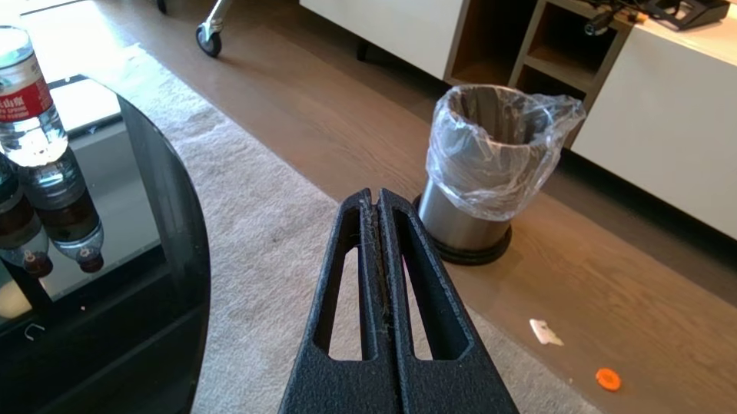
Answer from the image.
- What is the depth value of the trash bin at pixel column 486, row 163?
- 89.1 centimeters
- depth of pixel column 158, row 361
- 37.1 centimeters
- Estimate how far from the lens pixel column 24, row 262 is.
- 41.6 centimeters
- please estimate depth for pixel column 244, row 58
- 163.0 centimeters
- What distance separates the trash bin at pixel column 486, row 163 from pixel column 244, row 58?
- 103.9 centimeters
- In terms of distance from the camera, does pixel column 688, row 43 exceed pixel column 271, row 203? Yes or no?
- no
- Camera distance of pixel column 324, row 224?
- 112.1 centimeters
